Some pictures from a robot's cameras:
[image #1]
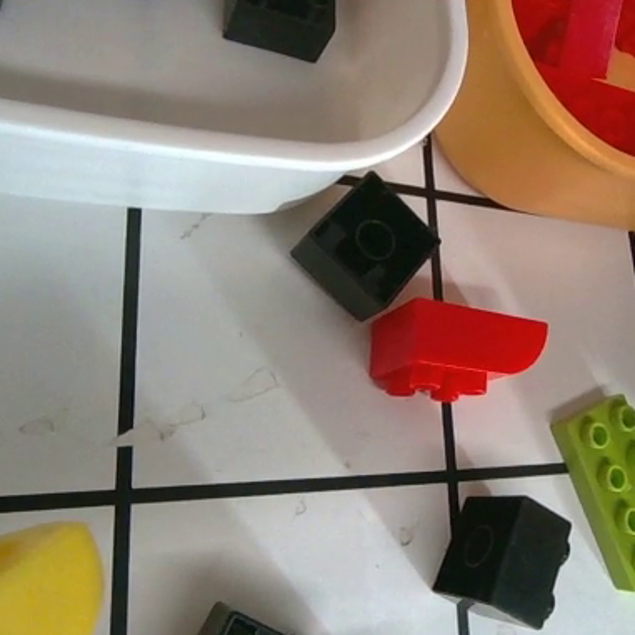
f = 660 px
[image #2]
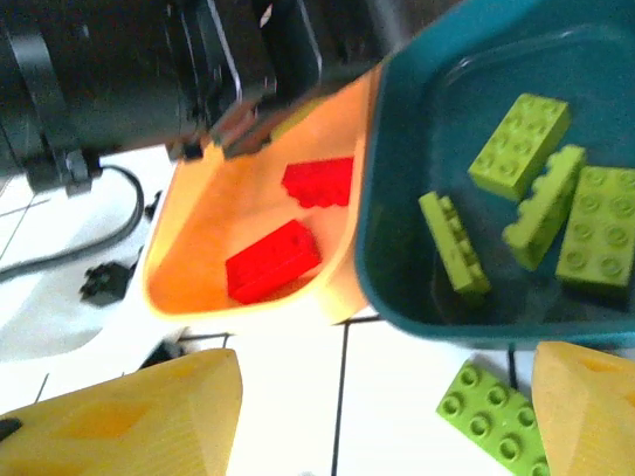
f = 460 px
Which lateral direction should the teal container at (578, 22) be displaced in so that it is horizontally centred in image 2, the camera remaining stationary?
Left.

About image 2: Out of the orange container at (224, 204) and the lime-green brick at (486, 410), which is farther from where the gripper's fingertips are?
The orange container.

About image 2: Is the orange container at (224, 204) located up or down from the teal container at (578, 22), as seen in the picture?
Down.

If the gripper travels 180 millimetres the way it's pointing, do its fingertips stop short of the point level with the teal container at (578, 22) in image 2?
Yes.

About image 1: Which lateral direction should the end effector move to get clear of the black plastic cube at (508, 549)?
Left.

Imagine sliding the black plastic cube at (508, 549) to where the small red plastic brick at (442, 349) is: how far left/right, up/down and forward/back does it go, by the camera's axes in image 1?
18 millimetres left / 56 millimetres up / 6 millimetres forward.

